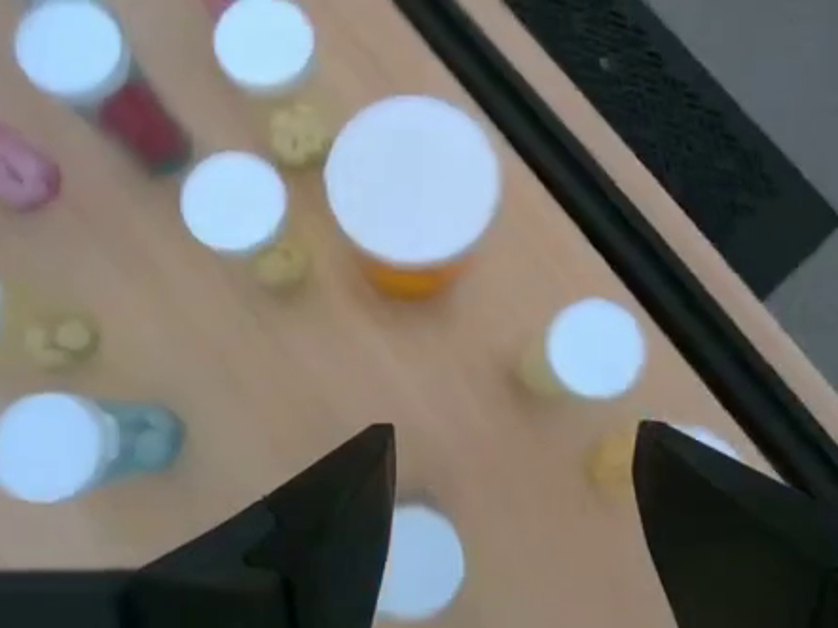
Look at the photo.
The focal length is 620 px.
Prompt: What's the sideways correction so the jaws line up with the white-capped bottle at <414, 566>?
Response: Left by 21 mm

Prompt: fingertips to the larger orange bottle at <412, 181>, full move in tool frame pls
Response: Left by 22 mm, up by 39 mm and forward by 67 mm

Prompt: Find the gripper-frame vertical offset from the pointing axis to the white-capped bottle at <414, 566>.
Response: Down by 48 mm

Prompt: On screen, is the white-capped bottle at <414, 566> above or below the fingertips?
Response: Below

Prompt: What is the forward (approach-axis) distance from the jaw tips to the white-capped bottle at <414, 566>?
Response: Approximately 25 mm

